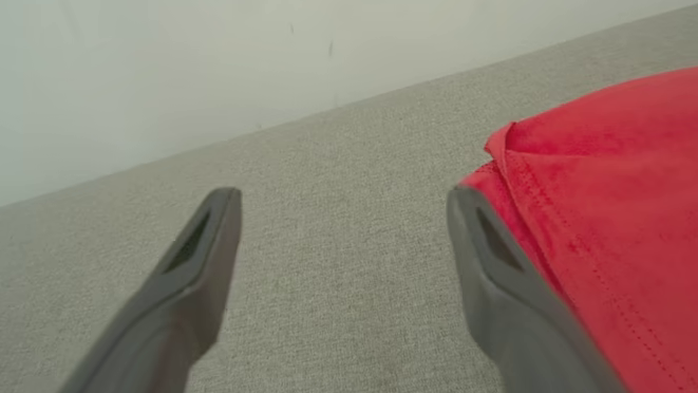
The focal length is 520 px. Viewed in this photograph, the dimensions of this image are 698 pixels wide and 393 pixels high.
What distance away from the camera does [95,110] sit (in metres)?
0.63

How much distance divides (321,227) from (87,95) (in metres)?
0.45

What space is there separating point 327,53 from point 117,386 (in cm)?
55.1

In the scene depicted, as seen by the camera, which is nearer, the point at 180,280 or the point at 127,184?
the point at 180,280

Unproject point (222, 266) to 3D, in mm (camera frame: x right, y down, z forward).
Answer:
(-22, 12, 92)

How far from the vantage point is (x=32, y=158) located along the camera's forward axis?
0.67 m

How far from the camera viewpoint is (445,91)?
416mm

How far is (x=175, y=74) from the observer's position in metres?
0.60

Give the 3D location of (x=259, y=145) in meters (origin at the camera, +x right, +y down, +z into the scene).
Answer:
(-0.075, -0.043, 0.434)

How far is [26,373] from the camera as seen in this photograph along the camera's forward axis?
29.6 centimetres

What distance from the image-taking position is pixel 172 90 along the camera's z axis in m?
0.61

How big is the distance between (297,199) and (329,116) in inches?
4.50

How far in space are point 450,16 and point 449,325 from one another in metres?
0.42

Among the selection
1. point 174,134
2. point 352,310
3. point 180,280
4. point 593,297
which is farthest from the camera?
point 174,134

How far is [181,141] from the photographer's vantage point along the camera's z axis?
0.66 meters

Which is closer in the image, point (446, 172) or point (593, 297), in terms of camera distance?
point (593, 297)

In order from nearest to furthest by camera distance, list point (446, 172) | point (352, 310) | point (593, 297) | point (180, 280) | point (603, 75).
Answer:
point (180, 280)
point (593, 297)
point (352, 310)
point (446, 172)
point (603, 75)

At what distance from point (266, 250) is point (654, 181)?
0.678 ft

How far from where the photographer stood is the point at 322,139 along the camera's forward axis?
15.92 inches

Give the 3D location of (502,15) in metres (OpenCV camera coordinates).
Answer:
(0.170, -0.201, 0.559)

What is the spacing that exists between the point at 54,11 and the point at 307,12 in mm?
277

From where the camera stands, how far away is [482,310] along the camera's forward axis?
0.09m

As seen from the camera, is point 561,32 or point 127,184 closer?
point 127,184
